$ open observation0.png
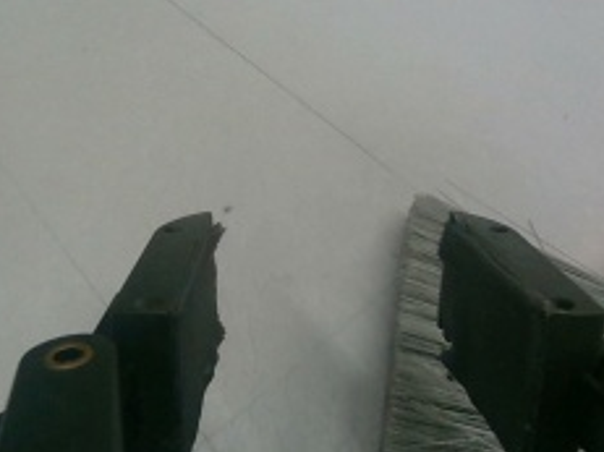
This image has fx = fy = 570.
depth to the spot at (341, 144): 18.6 cm
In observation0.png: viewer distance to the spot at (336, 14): 22.5 cm
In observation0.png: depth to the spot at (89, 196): 17.4 cm
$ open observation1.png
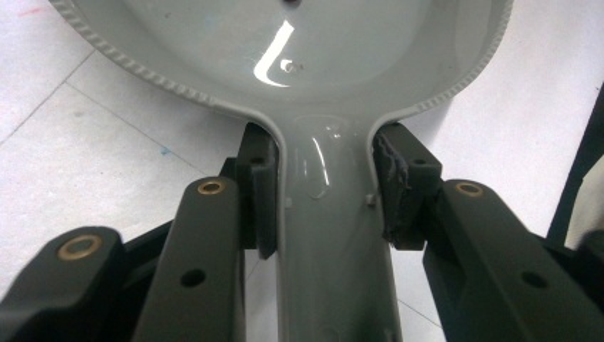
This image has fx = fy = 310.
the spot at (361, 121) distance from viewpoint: 9.8 cm
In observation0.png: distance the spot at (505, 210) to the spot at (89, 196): 12.7 cm
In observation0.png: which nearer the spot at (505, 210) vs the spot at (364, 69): the spot at (505, 210)
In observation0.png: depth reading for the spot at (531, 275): 7.9 cm
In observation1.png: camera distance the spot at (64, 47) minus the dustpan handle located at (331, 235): 2.9 cm
